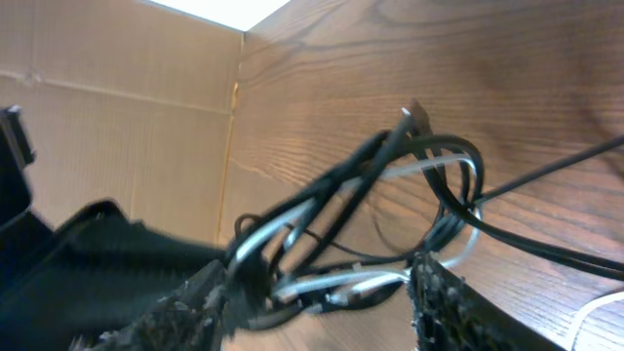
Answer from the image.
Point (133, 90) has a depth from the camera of 28.7 inches.
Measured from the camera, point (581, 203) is 8.3 inches away.
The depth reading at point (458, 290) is 2.8 inches.
